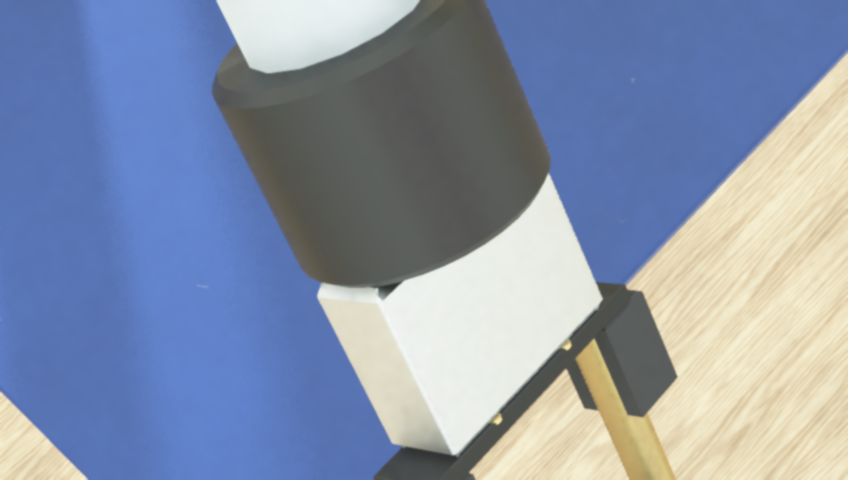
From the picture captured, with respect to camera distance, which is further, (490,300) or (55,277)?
(55,277)

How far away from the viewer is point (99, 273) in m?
0.74

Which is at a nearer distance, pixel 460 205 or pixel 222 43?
pixel 460 205

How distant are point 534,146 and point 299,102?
0.223ft

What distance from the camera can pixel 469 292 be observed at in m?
0.47

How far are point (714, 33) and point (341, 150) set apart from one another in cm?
37.2

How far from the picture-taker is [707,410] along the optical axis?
1.41 m

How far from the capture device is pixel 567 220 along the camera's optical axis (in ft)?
1.64

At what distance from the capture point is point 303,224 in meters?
0.45

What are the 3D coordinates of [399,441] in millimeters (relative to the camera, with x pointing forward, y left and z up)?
(486, 7, -56)

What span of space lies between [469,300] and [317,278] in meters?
0.04

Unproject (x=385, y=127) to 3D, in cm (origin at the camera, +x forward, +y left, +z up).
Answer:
(42.6, 0.9, 2.7)

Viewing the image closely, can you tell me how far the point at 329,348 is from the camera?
28.98 inches

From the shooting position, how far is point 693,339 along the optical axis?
1425mm

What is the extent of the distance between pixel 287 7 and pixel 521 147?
7.1cm

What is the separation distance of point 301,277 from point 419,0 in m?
0.32

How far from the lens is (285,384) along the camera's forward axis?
0.73 meters

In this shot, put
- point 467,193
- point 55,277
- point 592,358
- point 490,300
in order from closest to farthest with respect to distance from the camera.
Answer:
1. point 467,193
2. point 490,300
3. point 592,358
4. point 55,277

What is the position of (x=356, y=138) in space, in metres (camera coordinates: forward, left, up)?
(0.427, 0.016, 0.025)

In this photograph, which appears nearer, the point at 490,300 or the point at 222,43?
the point at 490,300

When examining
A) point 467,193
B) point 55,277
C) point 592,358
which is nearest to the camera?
point 467,193

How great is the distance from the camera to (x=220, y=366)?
2.410 ft

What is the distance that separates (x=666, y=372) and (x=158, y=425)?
0.27 meters
